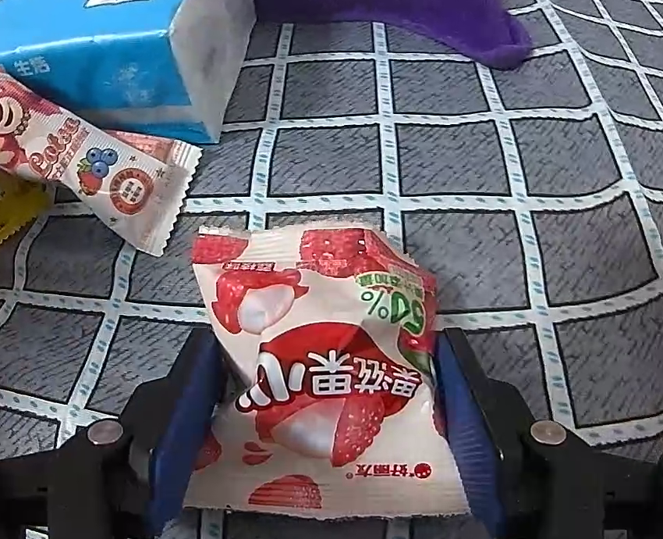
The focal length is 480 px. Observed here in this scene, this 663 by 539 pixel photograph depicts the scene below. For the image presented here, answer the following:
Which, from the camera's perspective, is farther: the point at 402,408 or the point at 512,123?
the point at 512,123

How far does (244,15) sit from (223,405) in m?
0.161

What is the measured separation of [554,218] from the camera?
14.1 cm

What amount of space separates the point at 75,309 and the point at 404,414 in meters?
0.102

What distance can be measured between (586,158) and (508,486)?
0.125 metres

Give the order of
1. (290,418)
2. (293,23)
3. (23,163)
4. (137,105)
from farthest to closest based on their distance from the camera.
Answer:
(293,23) → (137,105) → (23,163) → (290,418)

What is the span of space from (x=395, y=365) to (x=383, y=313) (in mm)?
12

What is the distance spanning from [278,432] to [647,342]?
0.329 ft

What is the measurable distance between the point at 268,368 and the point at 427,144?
0.099m

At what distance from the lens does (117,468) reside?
0.071 m

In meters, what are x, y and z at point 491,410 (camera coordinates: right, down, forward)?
(0.030, 0.027, 0.086)

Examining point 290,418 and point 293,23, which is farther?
point 293,23

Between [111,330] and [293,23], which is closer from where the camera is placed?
[111,330]

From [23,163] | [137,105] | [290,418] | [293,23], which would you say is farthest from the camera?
[293,23]

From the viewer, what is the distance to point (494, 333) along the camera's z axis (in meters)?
0.125

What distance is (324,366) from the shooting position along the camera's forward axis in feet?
0.321

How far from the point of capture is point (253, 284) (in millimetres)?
108

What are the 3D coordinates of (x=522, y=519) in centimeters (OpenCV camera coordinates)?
(3.0, 4.1, 6.5)

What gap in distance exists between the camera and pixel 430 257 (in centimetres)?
13.8

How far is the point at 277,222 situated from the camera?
0.483ft

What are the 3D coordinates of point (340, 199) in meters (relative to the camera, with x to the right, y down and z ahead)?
(0.003, -0.022, 0.150)

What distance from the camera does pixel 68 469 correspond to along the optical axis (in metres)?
0.066

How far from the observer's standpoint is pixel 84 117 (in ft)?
0.494
